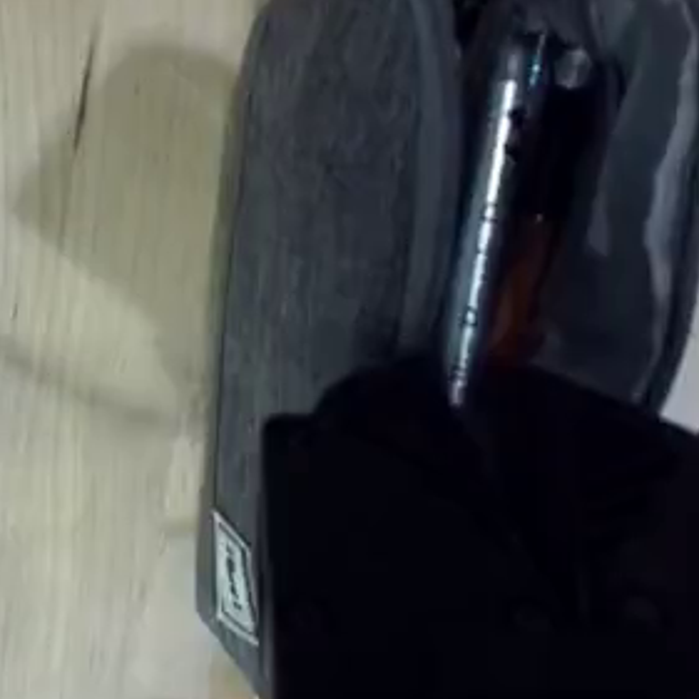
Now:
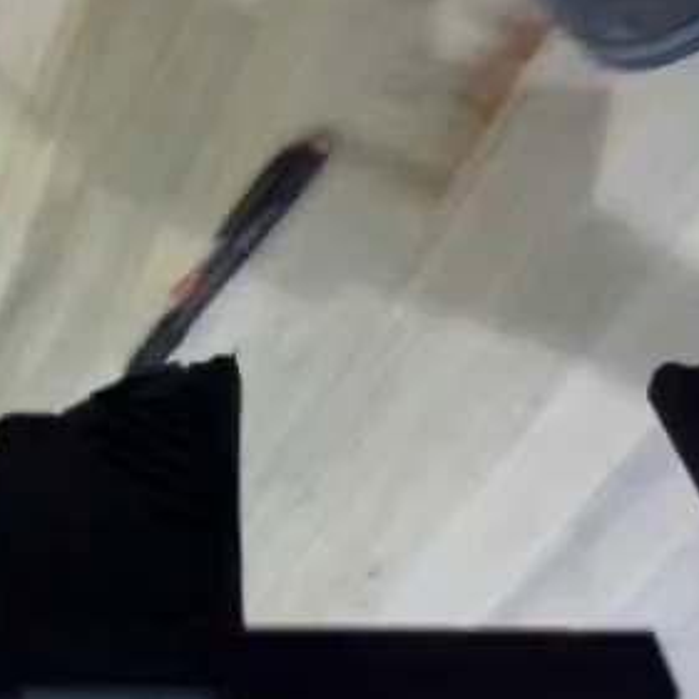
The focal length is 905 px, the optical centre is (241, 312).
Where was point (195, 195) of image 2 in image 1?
out of view
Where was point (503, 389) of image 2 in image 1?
out of view
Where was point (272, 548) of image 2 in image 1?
out of view
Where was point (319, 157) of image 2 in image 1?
out of view
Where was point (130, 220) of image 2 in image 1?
out of view
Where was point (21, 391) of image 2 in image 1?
out of view
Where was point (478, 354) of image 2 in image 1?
out of view
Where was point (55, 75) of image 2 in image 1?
out of view
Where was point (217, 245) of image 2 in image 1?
out of view
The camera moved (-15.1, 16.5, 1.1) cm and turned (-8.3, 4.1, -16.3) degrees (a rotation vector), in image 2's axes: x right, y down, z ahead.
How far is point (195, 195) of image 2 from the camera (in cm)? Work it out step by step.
Match in image 1: out of view, so can't triangulate
Estimated depth ≈ 35.5 cm
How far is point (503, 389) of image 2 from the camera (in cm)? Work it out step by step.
Match in image 1: out of view, so can't triangulate
Estimated depth ≈ 38.9 cm
